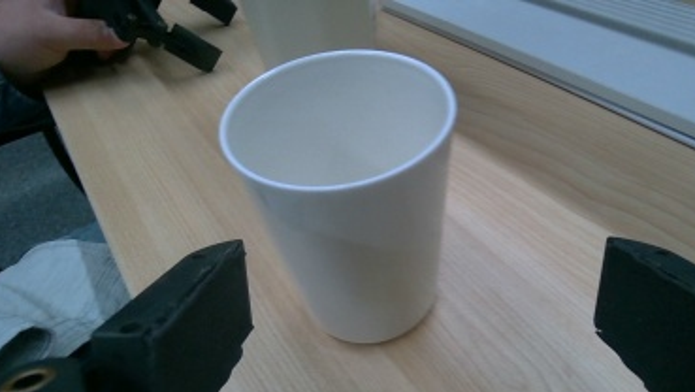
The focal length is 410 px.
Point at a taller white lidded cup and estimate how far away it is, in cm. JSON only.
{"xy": [309, 29], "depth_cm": 22.1}
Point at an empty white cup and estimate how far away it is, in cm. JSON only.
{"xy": [347, 189], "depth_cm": 10.6}
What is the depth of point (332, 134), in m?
0.164
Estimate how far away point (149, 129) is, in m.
0.302
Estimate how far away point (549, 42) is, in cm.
31.5
